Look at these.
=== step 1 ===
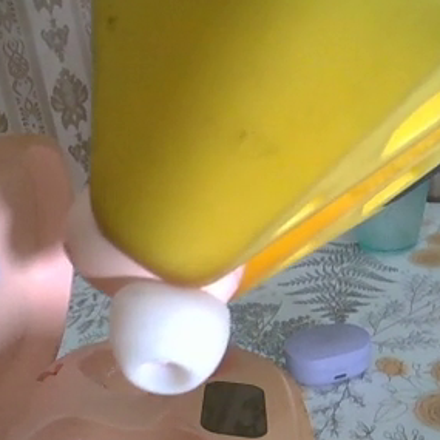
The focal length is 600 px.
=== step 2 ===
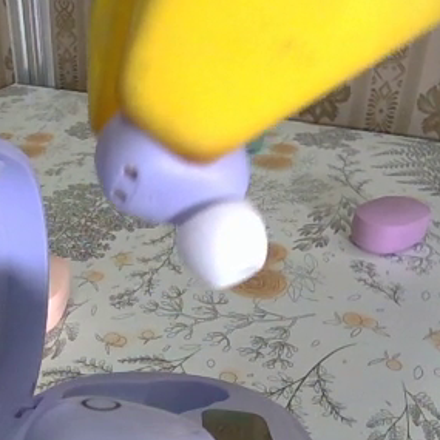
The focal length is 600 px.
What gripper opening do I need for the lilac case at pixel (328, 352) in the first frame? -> 6 centimetres
